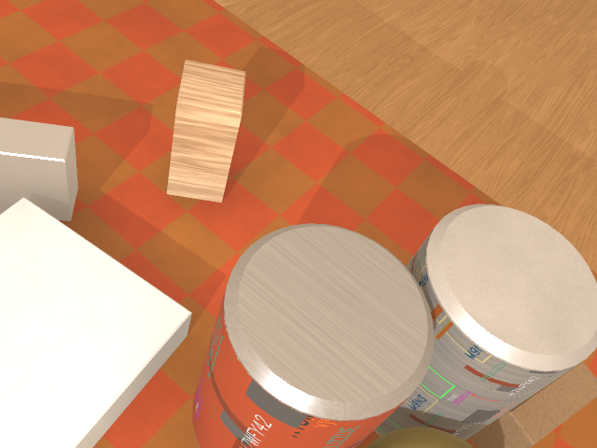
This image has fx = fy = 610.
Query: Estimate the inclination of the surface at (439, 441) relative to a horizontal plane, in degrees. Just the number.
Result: 40
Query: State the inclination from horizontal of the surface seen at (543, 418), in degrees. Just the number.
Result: 0
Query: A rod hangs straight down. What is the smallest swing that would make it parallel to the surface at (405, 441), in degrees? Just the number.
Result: 39
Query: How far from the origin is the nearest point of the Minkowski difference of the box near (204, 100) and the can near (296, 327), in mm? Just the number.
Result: 90
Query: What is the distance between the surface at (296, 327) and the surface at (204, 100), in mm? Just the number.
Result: 147
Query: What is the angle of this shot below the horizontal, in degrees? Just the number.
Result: 51
